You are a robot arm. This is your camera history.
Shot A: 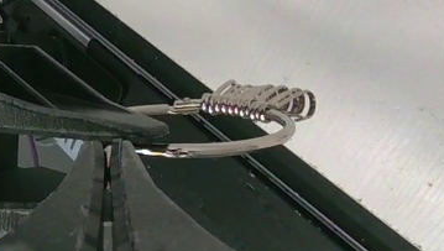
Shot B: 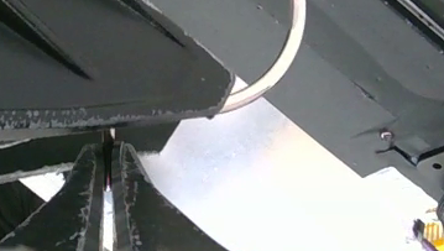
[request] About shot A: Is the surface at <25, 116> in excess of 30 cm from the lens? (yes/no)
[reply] No
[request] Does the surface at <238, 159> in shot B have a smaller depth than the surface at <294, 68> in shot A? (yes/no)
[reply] No
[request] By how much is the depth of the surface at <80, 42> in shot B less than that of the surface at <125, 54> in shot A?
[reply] 37.6 cm
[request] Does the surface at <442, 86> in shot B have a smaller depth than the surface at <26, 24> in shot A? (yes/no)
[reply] Yes
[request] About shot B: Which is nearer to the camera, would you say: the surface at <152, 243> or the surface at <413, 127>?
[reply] The surface at <152, 243>
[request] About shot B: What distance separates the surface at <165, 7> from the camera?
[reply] 41.1 cm
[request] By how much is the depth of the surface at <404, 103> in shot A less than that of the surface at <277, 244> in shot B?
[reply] 23.0 cm
